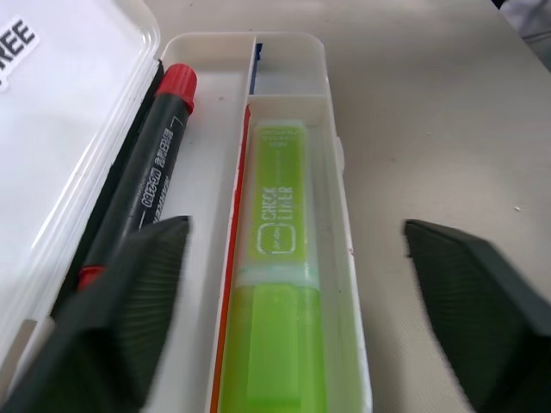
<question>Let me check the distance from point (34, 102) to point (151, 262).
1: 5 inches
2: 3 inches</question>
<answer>2</answer>
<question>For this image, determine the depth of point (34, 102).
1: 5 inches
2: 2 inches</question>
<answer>1</answer>
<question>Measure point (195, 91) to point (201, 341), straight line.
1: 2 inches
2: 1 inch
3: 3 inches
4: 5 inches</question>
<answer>4</answer>
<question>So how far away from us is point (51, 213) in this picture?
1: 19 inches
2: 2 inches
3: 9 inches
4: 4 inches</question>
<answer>4</answer>
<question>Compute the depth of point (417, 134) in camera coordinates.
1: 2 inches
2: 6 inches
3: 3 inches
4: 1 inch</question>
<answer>2</answer>
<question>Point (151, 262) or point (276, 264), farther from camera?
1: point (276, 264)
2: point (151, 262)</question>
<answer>1</answer>
